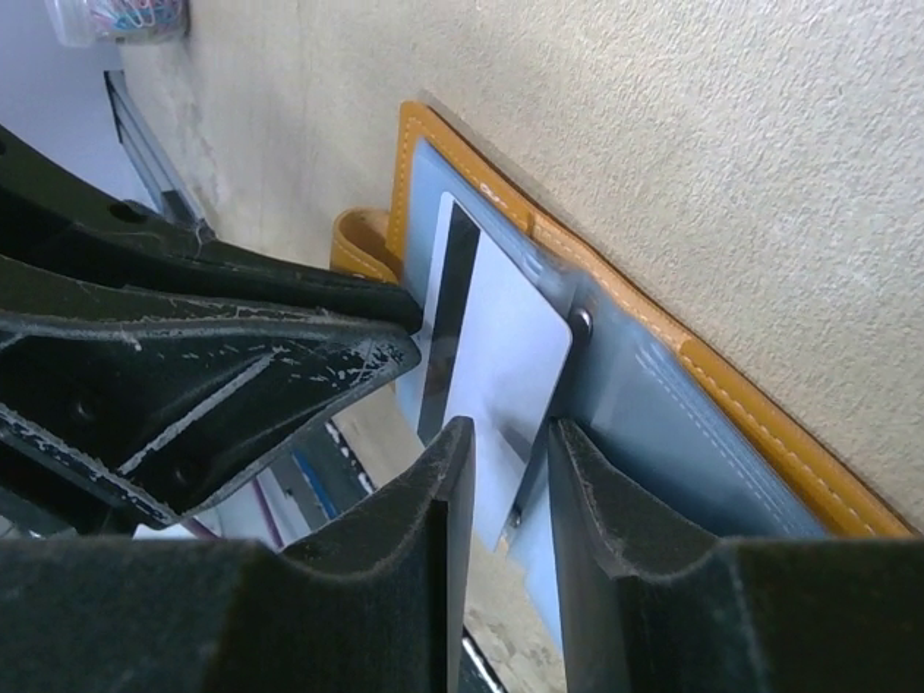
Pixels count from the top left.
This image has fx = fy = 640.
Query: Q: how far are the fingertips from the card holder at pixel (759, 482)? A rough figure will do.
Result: approx 6 cm
